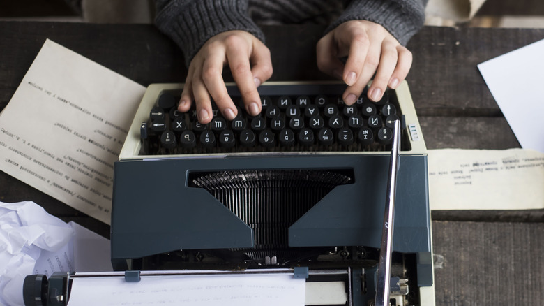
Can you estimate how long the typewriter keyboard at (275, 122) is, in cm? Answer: 30.0 centimetres.
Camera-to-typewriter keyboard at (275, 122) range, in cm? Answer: 77.1 centimetres.
